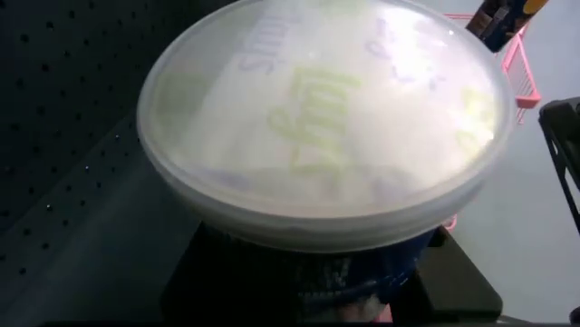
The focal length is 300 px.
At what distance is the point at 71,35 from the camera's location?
0.890 feet

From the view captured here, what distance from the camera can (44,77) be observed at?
0.255 m

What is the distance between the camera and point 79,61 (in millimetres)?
278

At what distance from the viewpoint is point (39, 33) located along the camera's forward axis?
0.250m

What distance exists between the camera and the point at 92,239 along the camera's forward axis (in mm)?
300

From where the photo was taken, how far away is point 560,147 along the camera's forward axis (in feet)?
1.967

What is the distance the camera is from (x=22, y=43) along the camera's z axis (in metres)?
0.240
